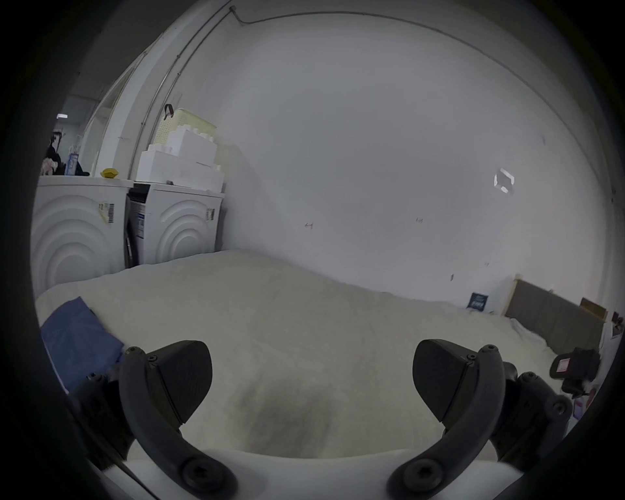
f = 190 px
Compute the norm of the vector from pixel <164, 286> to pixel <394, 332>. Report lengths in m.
0.781 m

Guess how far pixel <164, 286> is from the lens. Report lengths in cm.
46.9 cm

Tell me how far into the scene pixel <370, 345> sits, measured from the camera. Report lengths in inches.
18.4 in

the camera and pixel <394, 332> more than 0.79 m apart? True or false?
false

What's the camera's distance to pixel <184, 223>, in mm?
832 mm

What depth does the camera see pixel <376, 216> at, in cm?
103.4 cm

